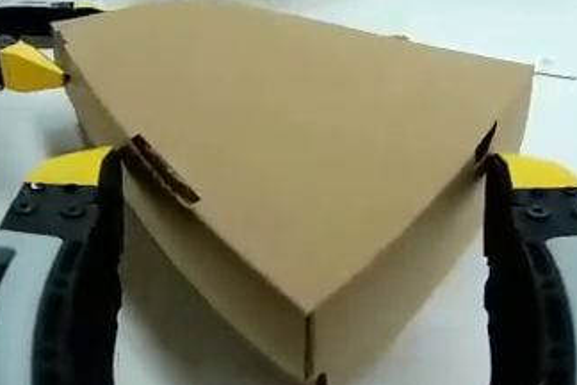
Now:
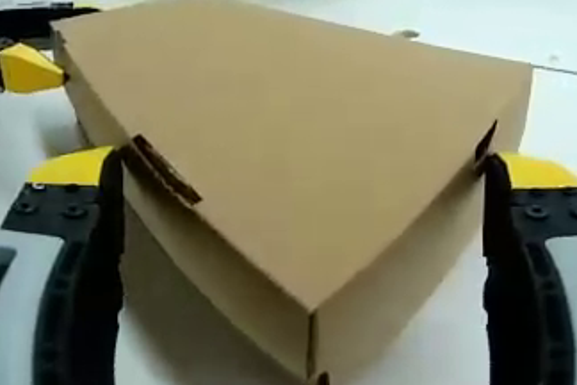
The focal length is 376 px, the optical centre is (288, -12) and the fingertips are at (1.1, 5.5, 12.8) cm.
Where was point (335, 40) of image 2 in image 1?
[332, 40]
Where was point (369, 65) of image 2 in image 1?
[365, 66]
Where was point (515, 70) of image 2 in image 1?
[515, 71]
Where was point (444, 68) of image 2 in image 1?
[442, 69]
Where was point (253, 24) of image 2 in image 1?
[250, 24]
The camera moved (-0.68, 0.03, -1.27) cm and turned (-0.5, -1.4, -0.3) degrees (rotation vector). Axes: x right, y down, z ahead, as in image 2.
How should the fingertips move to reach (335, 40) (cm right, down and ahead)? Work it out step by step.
Same point in image 1: (332, 40)
Lens distortion: small
With the camera's turn undone = (332, 40) rotated by (0.5, 1.4, 0.3) degrees = (341, 37)
Disparity in x = 341 - 335 = 6 px, too small to triangulate
Depth by eye ≈ 20.3 cm
Right of the camera = (x - centre x) · depth / focal length = (335 - 288) · 20.3 / 376 = 2.5 cm
Down from the camera = (y - centre y) · depth / focal length = (40 - (-12)) · 20.3 / 376 = 2.8 cm
From the fingertips = (right, down, depth) - fingertips = (2.5, 2.8, 20.3) - (1.1, 5.5, 12.8) = (1.4, -2.7, 7.5) cm
Between the fingers? no
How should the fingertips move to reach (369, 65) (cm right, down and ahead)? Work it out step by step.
Same point in image 1: (365, 66)
Lens distortion: small
With the camera's turn undone = (365, 66) rotated by (0.5, 1.4, 0.3) degrees = (374, 63)
Disparity in x = 374 - 369 = 5 px, too small to triangulate
Depth by eye ≈ 16.6 cm
Right of the camera ≈ 3.7 cm
Down from the camera ≈ 3.5 cm
From the fingertips = (right, down, depth) - fingertips = (3.7, 3.5, 16.6) - (1.1, 5.5, 12.8) = (2.6, -2.0, 3.8) cm
Between the fingers? no
